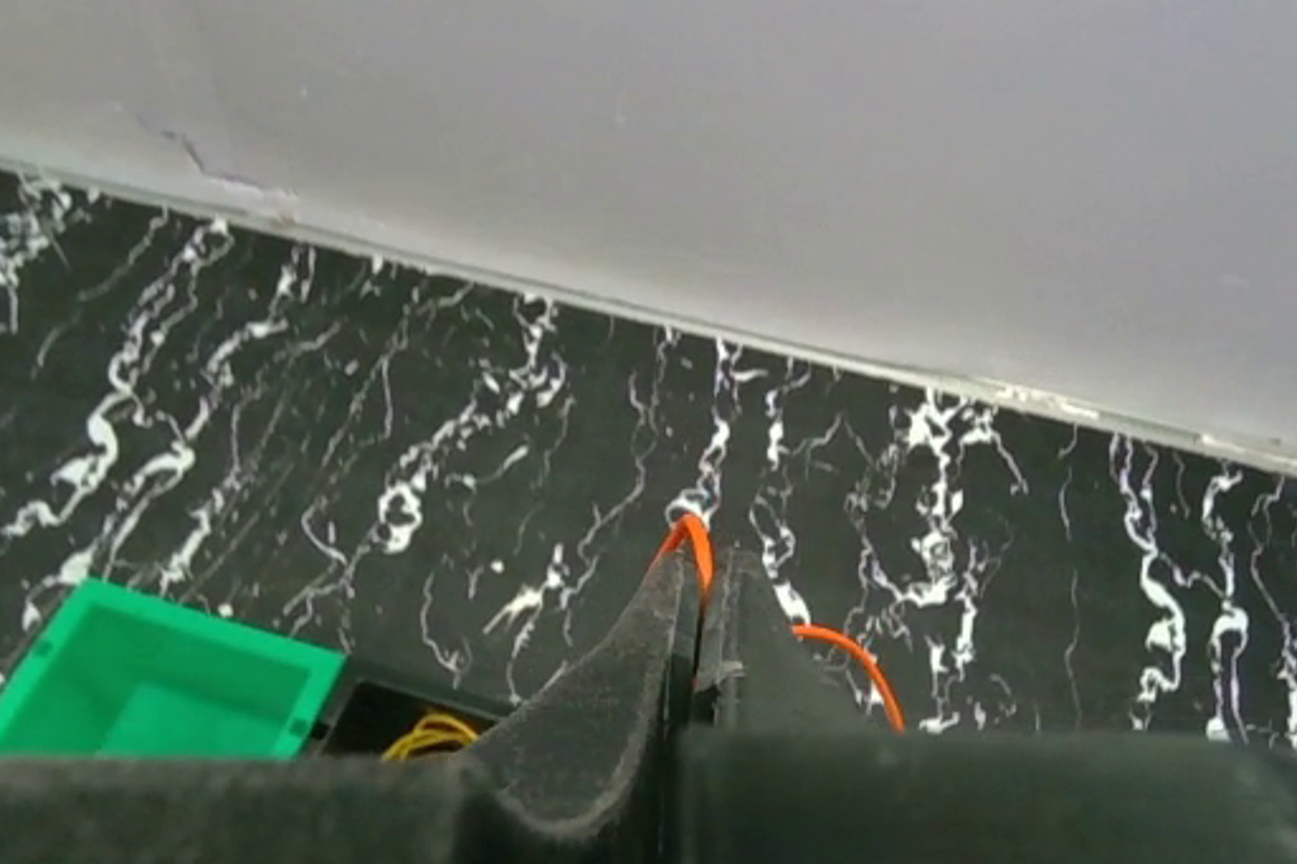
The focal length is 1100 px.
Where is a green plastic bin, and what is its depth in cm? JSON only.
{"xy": [148, 677], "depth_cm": 51.0}
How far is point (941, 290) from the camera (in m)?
0.683
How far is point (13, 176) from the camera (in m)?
0.701
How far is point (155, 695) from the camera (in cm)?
51.9
